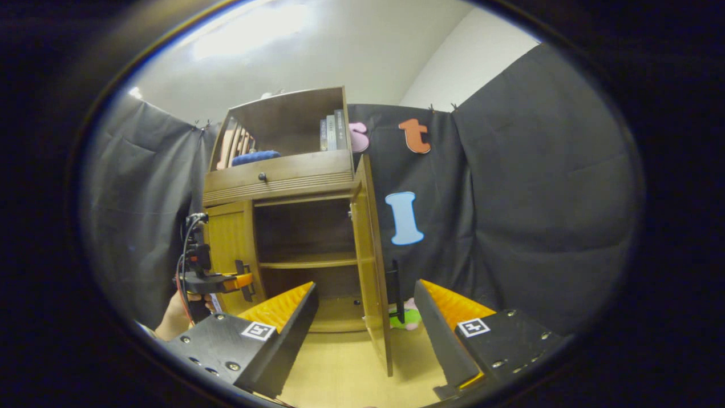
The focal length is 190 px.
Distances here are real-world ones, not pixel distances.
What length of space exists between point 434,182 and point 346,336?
39.75 inches

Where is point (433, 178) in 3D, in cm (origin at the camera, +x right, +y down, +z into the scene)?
(43.3, -17.9, 104.5)

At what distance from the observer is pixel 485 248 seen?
868mm

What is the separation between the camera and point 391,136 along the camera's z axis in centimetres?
109.7

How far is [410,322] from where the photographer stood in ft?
1.720

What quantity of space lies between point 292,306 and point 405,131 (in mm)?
1234

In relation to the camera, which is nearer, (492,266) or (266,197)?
(266,197)

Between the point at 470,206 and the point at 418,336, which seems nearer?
the point at 418,336

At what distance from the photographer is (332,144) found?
712mm

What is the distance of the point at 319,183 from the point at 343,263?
0.978 ft

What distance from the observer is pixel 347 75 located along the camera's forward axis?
1924 millimetres

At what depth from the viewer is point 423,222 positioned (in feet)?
3.204

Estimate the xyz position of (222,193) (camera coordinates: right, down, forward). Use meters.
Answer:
(-0.494, -0.045, 0.510)

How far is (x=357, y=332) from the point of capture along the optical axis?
1.740 ft

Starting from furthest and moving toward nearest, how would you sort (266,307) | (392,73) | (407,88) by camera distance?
(407,88) → (392,73) → (266,307)

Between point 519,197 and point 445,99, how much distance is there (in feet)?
4.529

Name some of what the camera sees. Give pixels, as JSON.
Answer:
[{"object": "floor", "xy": [341, 368]}, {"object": "plain pale wall", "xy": [471, 55]}, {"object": "white ceiling", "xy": [318, 50]}]

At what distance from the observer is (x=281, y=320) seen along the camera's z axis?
0.081 meters
